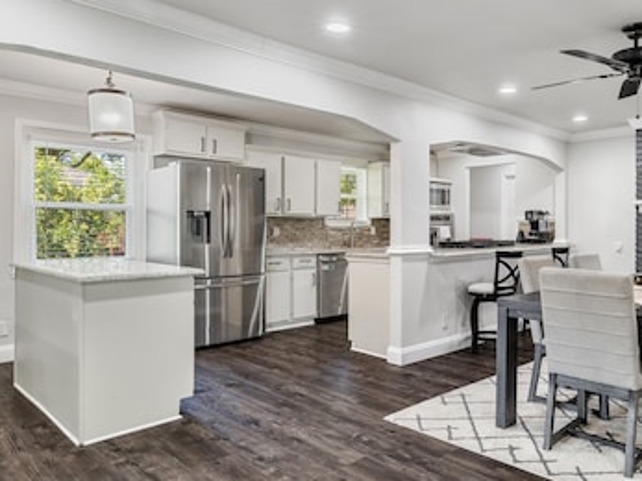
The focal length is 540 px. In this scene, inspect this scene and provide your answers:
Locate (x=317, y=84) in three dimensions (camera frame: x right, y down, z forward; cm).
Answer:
(-1, -116, 405)

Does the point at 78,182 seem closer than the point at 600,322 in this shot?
No

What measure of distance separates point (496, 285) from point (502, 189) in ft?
11.8

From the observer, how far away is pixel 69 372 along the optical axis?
3.34 metres

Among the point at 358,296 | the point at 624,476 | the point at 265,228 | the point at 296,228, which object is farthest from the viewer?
the point at 296,228

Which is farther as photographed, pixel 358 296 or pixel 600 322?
pixel 358 296

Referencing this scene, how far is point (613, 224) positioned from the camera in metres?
6.51

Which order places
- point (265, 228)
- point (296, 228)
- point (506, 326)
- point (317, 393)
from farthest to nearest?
point (296, 228), point (265, 228), point (317, 393), point (506, 326)

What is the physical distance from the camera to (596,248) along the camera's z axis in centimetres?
667

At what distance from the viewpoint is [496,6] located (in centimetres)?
296

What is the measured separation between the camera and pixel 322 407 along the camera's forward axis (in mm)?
3652

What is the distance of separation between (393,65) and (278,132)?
281 cm

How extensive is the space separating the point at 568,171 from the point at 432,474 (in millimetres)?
5488

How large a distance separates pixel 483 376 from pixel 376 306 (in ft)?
3.92

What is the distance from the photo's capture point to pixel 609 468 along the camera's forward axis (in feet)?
8.37

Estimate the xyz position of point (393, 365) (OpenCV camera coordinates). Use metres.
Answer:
(0.64, 1.07, 4.65)

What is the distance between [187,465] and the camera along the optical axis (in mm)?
2902

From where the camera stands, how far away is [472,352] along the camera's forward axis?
16.5ft

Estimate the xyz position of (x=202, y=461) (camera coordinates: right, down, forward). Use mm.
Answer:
(-585, 1135, 2934)

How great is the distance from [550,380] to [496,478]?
0.60 m

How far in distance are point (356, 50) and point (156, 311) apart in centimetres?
220

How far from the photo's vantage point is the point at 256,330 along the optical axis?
600cm

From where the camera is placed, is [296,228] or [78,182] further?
[296,228]
